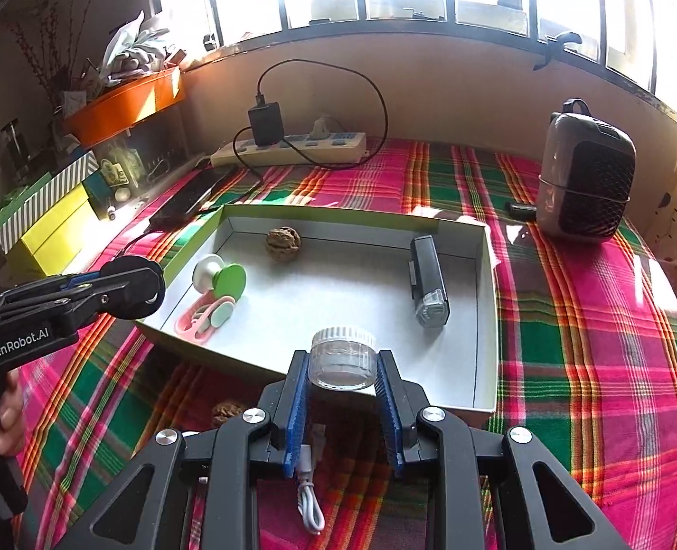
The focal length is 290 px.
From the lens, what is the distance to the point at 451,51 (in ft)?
1.085

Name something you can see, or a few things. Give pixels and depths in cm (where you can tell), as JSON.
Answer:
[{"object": "tray", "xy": [482, 310], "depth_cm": 18.1}, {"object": "clear jar", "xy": [342, 359]}]

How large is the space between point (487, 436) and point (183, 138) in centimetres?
67.8

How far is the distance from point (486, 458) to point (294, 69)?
55.9cm

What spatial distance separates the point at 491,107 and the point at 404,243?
0.343 m

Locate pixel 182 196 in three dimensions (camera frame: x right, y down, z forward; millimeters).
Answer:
(-224, -115, 366)

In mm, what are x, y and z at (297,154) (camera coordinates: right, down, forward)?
(-60, -179, 406)

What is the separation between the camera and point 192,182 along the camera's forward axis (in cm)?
40.3

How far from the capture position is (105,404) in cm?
16.0

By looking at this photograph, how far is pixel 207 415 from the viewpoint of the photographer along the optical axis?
6.17 inches

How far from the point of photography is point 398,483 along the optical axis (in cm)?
12.1

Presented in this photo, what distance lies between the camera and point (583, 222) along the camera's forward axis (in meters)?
0.211

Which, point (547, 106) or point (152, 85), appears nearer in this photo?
point (547, 106)

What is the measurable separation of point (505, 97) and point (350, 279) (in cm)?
41.0

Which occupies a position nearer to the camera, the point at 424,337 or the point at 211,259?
the point at 424,337

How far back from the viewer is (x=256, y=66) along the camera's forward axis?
0.423 metres

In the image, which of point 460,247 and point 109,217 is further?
point 109,217

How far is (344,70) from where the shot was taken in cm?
40.4
